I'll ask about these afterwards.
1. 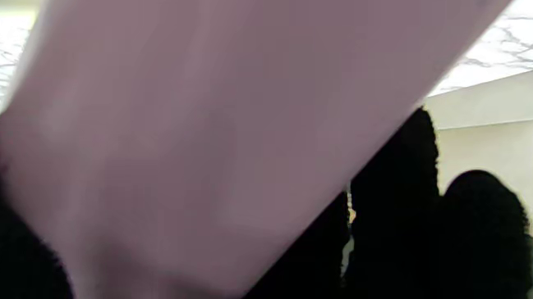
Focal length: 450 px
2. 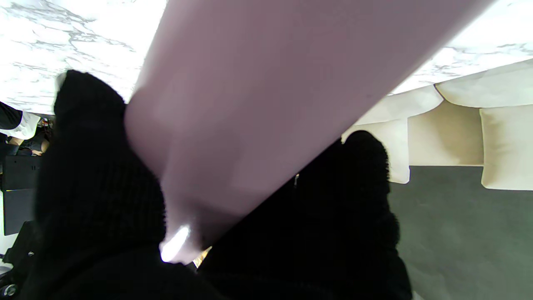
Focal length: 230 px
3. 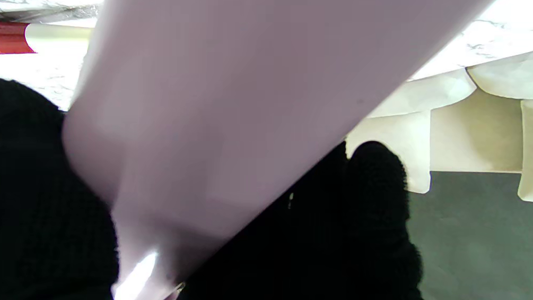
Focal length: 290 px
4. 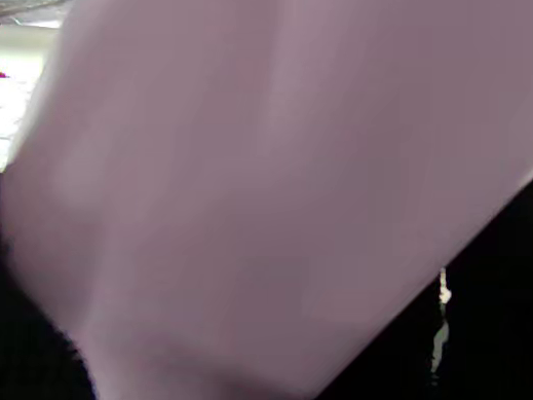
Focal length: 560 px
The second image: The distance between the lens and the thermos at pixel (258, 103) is 2.5 inches.
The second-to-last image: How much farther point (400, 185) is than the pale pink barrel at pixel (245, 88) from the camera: 1.3 inches.
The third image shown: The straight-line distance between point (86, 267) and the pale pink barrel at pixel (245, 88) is 1.8 inches.
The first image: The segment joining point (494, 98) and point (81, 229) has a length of 23.5 inches.
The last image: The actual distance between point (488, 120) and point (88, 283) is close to 2.3 inches.
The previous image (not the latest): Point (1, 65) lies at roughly 17.5 inches from the camera.
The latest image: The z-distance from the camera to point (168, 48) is 2.8 inches.
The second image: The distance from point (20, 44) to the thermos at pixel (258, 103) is 16.3 inches.
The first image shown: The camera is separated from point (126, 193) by 3.1 inches.
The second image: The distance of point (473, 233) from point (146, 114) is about 22.9 inches.
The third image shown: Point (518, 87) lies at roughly 17.6 inches from the camera.
